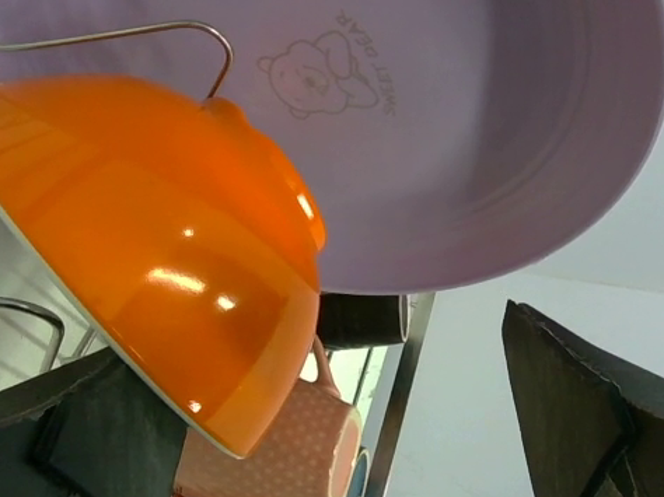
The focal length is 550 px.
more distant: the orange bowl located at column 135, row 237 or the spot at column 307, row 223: spot at column 307, row 223
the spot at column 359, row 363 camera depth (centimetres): 62.3
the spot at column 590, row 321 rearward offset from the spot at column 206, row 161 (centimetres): 70.5
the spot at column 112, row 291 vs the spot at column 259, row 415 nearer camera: spot at column 112, row 291
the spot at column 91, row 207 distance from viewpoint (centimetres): 10.3
